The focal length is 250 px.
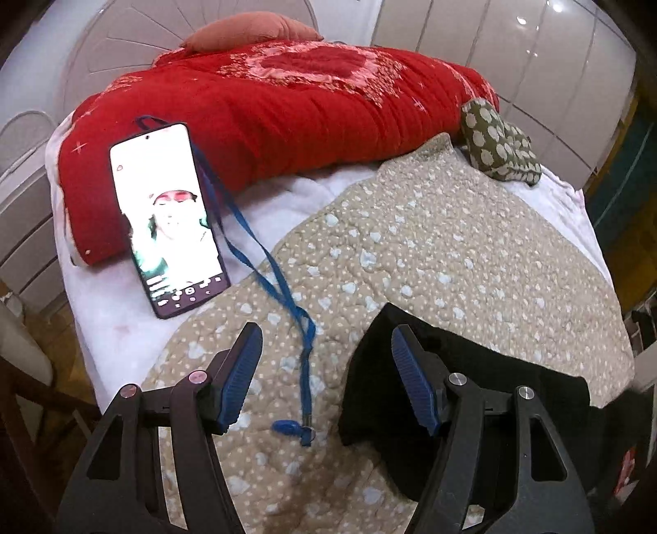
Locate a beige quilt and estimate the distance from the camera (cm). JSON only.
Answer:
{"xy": [431, 247], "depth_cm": 29.4}

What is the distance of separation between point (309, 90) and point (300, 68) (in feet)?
0.52

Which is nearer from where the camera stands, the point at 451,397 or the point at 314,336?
the point at 451,397

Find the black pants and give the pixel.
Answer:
[472,370]

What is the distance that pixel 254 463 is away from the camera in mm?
124

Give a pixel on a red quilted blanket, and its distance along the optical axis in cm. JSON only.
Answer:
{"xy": [288, 111], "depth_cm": 24.3}

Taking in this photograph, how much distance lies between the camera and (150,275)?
17.4 cm

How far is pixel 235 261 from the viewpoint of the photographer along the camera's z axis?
0.775ft

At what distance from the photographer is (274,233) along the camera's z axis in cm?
26.9

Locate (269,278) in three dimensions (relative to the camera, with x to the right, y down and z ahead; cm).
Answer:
(-5.1, 0.9, 22.5)

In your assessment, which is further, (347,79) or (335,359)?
(347,79)

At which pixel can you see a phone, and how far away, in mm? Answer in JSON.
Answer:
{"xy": [168, 222], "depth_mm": 176}

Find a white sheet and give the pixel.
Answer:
(107, 312)

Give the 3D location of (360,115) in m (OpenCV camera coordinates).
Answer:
(0.051, -0.222, 0.315)

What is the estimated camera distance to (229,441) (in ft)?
0.42

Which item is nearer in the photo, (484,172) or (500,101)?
(484,172)

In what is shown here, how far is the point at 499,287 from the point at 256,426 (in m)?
0.32

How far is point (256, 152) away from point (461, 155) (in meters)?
0.55

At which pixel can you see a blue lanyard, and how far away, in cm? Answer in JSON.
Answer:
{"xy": [288, 296], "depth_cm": 21.3}

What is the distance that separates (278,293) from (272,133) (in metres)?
0.17

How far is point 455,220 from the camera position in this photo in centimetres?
35.1

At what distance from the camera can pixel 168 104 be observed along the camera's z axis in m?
0.17

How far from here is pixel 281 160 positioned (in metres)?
0.27
